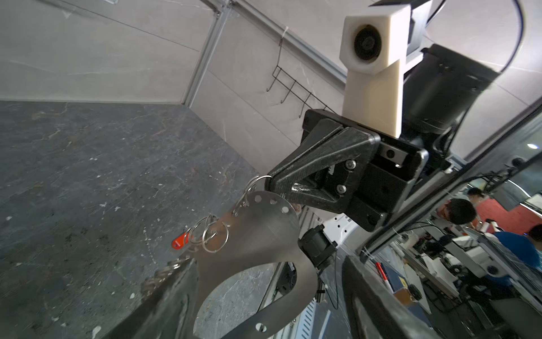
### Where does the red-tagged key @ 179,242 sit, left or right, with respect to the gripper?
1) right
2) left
2

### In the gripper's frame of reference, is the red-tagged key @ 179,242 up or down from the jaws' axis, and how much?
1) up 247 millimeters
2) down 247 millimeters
2

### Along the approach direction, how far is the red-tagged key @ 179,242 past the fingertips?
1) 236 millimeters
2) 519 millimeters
1

